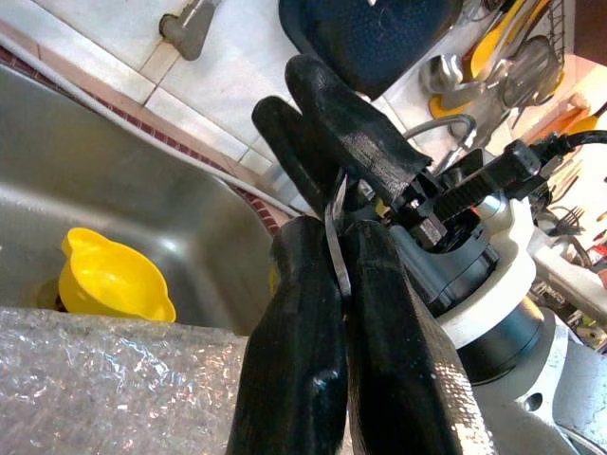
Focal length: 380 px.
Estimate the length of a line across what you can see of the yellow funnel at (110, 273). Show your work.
True size ≈ 10.4 cm
Endpoints: (63, 268), (164, 279)
Apparent size = √((164 - 63)² + (279 - 268)²) = 102 px
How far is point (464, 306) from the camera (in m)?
0.132
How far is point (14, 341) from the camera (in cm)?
14.0
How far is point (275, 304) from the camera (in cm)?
7.0
